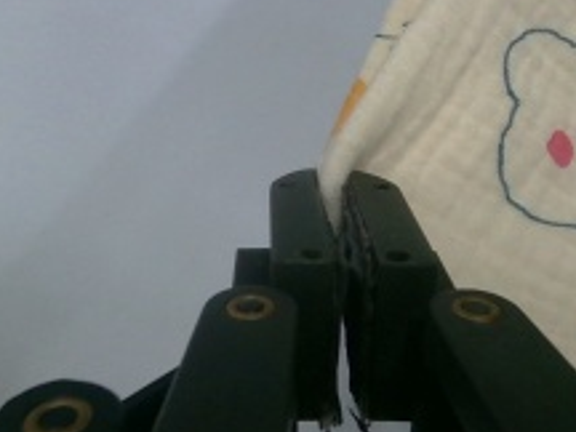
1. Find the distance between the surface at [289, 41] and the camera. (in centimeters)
24.1 cm
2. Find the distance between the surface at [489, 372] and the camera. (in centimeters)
6.4 cm
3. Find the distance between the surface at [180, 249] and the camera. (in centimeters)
22.2 cm
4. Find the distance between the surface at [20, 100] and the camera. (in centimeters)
23.5 cm
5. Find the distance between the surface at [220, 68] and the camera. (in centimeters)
23.8 cm
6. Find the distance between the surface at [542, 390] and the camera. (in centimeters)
6.1 cm
